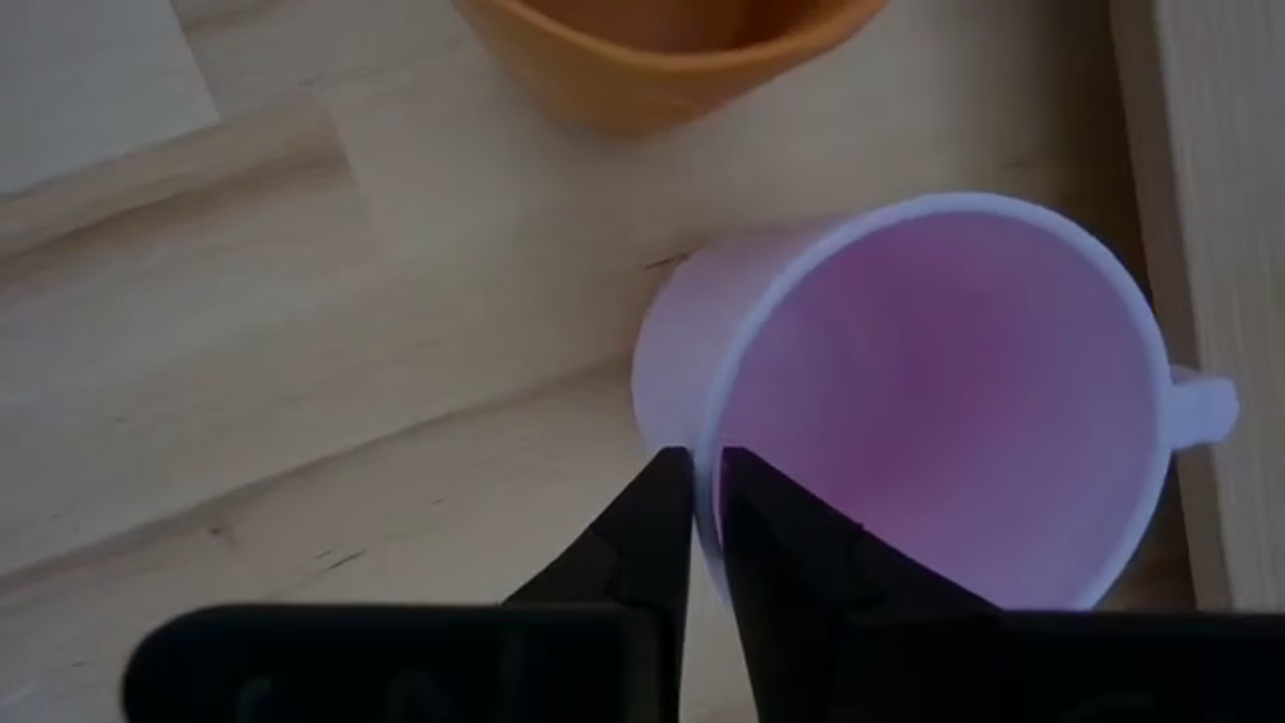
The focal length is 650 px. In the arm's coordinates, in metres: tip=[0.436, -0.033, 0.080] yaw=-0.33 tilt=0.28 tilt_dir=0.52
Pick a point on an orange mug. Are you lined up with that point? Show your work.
Orange mug: pixel (631, 63)
Where the gripper would land: (630, 393)
Gap right in the picture: about -0.013 m
Gap up in the picture: about 0.063 m
Picture right, in the arm's axes = (cos(yaw), sin(yaw)) = (cos(-0.33), sin(-0.33)) = (0.946, -0.324)
Picture up, in the arm's axes = (-sin(yaw), cos(yaw)) = (0.324, 0.946)
Move = gap right * picture right + gap up * picture up = -0.013 * (0.946, -0.324) + 0.063 * (0.324, 0.946) = (0.008, 0.064) m
Goal = tip + move = (0.436, -0.033) + (0.008, 0.064) = (0.444, 0.031) m
Distance to move = sqrt(0.008^2 + 0.064^2) = 0.064 m
Lined up (within 0.02 m)? 0.064 >= 0.02, so no
